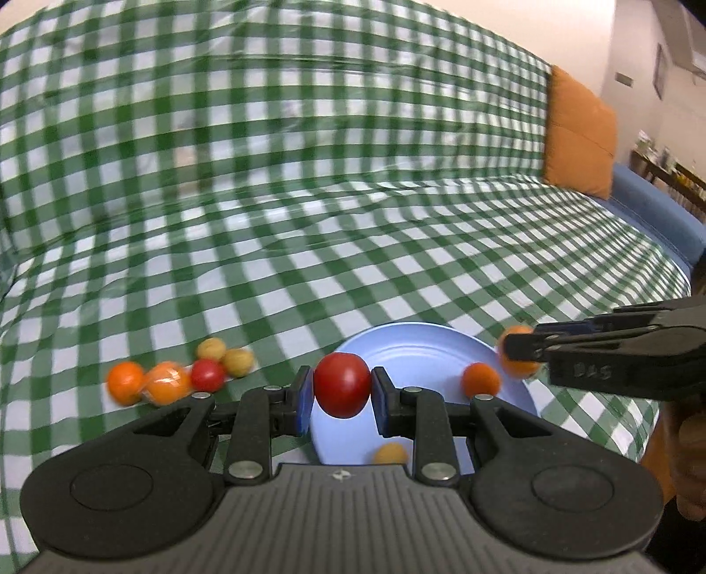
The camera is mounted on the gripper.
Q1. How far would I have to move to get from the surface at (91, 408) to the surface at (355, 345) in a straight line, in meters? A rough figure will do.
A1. 0.25m

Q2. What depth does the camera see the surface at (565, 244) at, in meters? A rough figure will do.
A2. 0.58m

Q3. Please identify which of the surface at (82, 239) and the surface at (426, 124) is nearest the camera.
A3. the surface at (82, 239)

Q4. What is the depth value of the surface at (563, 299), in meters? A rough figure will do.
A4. 0.41m

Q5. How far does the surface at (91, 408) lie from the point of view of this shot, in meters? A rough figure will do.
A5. 0.21m

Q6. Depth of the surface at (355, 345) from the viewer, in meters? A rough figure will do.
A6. 0.29m

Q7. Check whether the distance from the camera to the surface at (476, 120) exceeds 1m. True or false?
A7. false

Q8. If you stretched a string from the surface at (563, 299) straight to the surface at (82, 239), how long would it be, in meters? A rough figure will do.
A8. 0.74m

